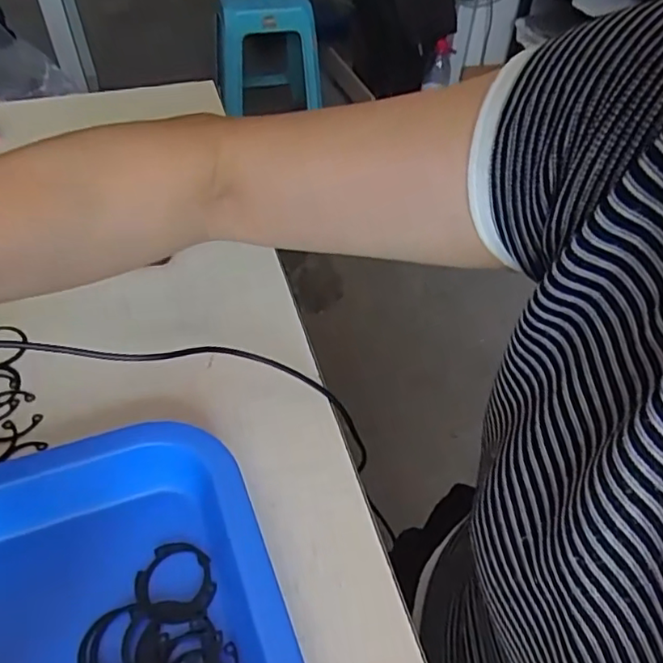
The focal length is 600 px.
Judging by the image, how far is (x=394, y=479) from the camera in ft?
4.935

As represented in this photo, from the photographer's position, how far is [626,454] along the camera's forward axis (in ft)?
0.640

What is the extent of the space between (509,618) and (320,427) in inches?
5.88

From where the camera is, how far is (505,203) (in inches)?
9.54

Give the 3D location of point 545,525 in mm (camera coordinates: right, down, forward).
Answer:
(85, 77, 237)

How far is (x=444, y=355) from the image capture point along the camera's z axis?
1.412 m

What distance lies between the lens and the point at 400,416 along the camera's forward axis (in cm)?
145.8

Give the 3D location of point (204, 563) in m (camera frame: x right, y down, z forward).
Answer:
(-0.063, 0.116, 0.299)

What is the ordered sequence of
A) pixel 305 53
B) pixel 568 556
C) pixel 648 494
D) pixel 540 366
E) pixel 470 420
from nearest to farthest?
1. pixel 648 494
2. pixel 568 556
3. pixel 540 366
4. pixel 470 420
5. pixel 305 53

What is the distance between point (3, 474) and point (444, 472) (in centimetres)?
133.8

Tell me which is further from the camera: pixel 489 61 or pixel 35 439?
pixel 489 61

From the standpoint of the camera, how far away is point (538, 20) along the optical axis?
1816 mm

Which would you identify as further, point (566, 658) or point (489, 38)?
point (489, 38)

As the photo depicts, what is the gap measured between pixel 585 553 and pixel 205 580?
179 mm

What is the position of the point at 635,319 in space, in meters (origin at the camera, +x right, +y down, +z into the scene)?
(0.109, -0.004, 0.214)

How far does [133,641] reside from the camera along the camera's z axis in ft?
0.891

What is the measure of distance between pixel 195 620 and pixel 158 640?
0.018 metres

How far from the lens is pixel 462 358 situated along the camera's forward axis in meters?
1.431

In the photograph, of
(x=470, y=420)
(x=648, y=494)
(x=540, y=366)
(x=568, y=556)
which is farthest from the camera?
(x=470, y=420)

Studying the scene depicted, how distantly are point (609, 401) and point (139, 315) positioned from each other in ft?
1.013

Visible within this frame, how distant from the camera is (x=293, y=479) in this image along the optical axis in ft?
1.105

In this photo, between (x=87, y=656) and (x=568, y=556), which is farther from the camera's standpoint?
(x=87, y=656)

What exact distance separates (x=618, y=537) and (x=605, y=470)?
0.072ft
